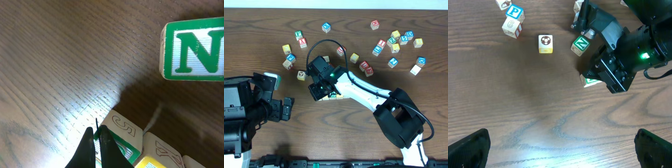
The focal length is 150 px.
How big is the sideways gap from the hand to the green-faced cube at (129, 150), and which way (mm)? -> 22 millimeters to the right.
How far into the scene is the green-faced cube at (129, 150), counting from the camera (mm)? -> 92 millimeters.
